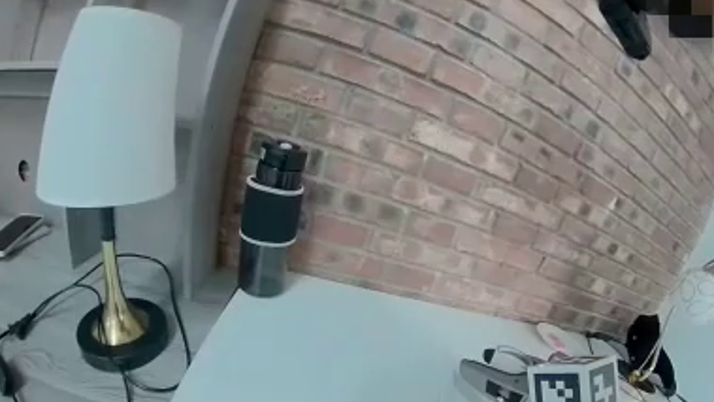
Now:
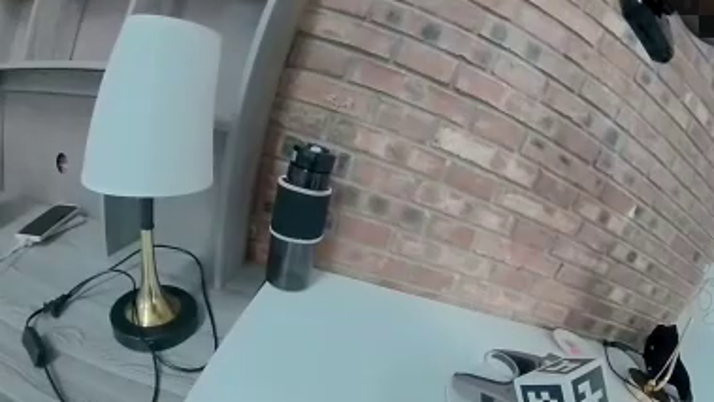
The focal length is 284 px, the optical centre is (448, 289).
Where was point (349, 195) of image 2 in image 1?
[323, 193]
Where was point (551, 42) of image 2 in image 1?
[530, 32]
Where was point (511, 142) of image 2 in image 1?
[490, 135]
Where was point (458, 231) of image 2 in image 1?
[438, 227]
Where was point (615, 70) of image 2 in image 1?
[595, 61]
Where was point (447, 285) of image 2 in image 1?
[428, 284]
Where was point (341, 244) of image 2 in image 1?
[317, 245]
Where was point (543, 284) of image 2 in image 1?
[525, 278]
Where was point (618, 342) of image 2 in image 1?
[601, 333]
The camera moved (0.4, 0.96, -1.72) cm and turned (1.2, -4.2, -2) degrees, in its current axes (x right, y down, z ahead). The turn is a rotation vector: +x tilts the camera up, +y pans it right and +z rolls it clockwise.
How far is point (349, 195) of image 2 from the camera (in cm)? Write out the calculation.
Match in image 1: (323, 193)
Lens distortion: too large to triangulate
Depth ≈ 53.3 cm
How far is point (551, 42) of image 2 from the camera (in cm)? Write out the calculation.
Match in image 1: (530, 32)
Lens distortion: too large to triangulate
Depth ≈ 45.0 cm
